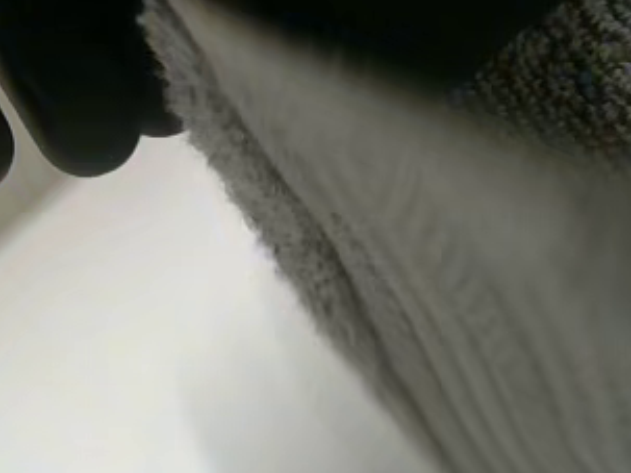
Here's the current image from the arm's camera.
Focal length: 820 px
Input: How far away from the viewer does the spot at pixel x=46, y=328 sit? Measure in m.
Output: Approx. 0.495 m
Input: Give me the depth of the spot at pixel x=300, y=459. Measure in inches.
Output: Approx. 11.4 in
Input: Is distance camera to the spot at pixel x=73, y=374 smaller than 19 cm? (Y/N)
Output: N
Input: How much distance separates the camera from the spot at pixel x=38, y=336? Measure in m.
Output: Approx. 0.494 m
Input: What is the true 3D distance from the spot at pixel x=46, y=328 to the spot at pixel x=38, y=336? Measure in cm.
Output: Approx. 0.7 cm
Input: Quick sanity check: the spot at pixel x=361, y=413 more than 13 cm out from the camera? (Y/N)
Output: Y
